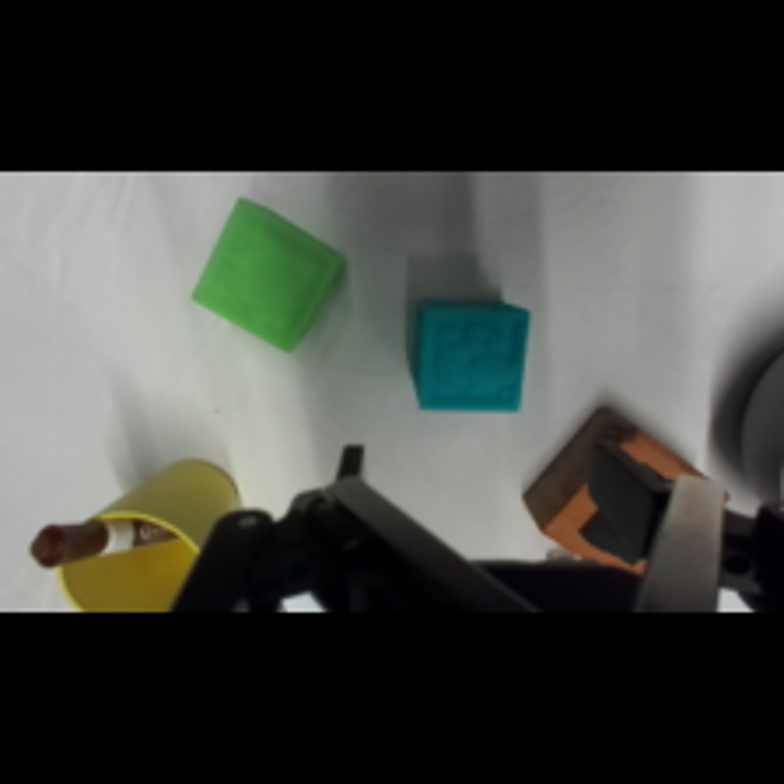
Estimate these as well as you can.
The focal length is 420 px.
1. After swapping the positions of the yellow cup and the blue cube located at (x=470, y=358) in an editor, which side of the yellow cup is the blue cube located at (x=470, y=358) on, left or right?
left
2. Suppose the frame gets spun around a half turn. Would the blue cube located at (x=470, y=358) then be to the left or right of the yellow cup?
left
